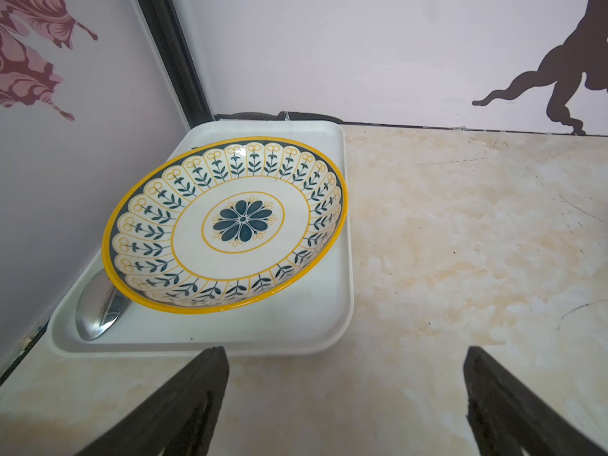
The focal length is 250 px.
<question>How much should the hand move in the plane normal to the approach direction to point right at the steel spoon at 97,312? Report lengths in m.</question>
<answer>left: 0.175 m and down: 0.052 m</answer>
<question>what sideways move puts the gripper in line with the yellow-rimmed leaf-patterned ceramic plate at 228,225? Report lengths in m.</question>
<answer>left: 0.104 m</answer>
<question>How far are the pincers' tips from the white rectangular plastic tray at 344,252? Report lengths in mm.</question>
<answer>137 mm</answer>
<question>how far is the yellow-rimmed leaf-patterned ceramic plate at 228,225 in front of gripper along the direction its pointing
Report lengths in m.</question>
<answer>0.150 m</answer>
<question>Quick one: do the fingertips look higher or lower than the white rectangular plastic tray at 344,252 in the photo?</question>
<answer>lower</answer>
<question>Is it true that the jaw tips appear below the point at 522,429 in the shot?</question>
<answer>no</answer>
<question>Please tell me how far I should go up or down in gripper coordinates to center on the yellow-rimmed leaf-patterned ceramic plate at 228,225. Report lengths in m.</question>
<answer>down: 0.026 m</answer>
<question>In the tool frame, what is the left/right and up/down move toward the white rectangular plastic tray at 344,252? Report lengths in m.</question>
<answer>right: 0.005 m and down: 0.041 m</answer>
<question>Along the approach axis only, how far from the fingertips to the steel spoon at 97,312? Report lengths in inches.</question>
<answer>2.9 in</answer>
